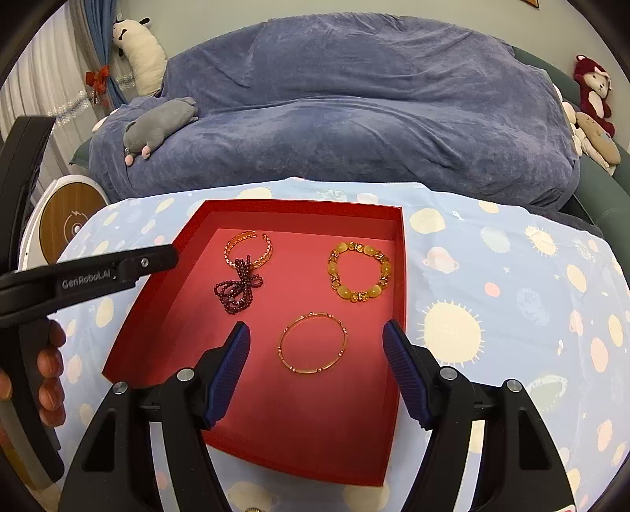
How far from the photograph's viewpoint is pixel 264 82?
0.914 meters

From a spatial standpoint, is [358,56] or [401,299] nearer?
[401,299]

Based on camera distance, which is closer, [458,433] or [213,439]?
[458,433]

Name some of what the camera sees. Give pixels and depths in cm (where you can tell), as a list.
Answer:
- spotted blue cloth (492, 315): 19.2 cm
- open gold cuff (249, 248): 28.6 cm
- red tray (400, 276)

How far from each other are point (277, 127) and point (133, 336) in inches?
30.01

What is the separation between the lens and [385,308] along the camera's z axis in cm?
21.7

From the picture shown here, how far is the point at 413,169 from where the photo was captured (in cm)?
68.4

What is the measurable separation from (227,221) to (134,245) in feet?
0.633

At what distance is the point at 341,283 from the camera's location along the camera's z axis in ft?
0.768

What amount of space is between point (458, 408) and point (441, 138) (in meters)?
0.801

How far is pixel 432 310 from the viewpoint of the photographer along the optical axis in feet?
0.680

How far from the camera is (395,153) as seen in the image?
0.665 metres

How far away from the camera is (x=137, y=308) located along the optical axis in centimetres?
19.1

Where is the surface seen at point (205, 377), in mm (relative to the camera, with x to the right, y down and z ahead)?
(-40, 40, 75)

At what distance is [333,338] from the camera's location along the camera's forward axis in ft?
0.670

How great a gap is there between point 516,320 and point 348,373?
0.182 metres

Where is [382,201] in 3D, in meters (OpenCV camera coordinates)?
(0.091, -0.087, 0.318)

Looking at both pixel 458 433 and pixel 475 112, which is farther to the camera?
pixel 475 112
